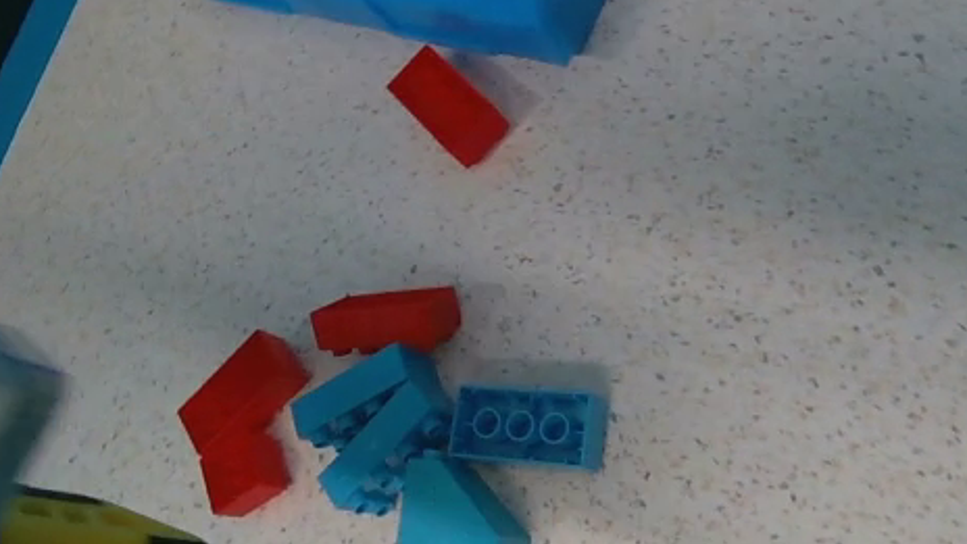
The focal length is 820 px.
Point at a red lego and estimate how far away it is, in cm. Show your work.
Pixel: (417, 319)
Edges: (316, 330), (459, 316)
Apparent size = sqrt((459 - 316)^2 + (330 - 316)^2) = 144 px
Physical size: about 6.9 cm
Distance = focal length * physical size / apparent size = 820 * 6.9 / 144 = 39.3 cm
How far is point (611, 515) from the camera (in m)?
0.341
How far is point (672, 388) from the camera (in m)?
0.346
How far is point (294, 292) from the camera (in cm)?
44.4
